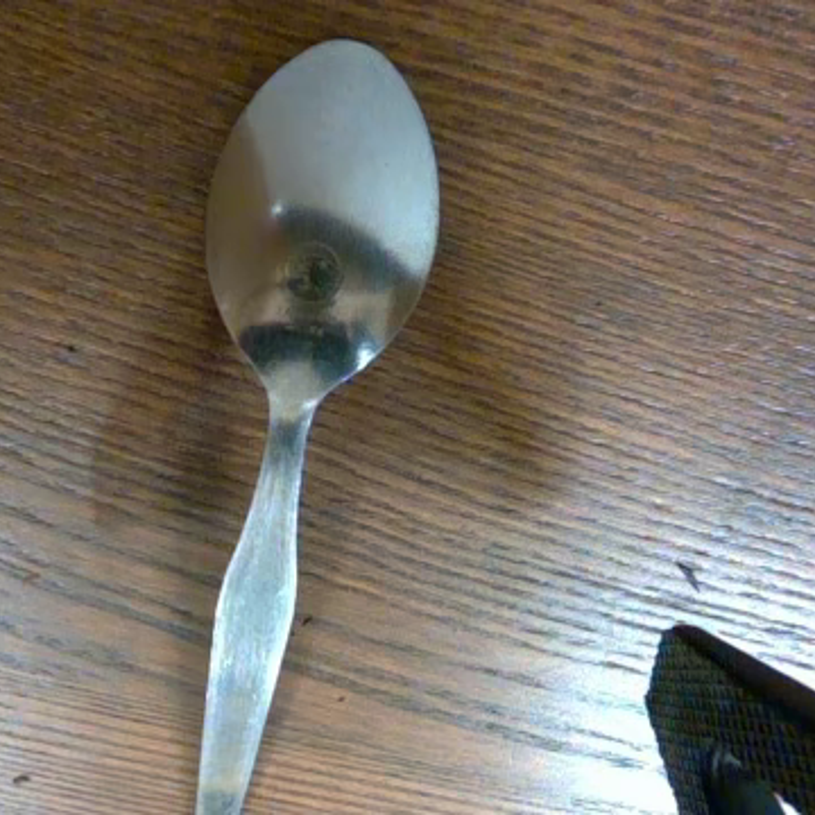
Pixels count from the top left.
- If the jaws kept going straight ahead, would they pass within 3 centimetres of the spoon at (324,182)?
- No
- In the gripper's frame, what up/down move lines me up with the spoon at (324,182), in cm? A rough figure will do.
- It's 6 centimetres up in the gripper's frame.
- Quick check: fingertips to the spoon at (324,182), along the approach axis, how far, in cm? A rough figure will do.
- The spoon at (324,182): 2 centimetres.
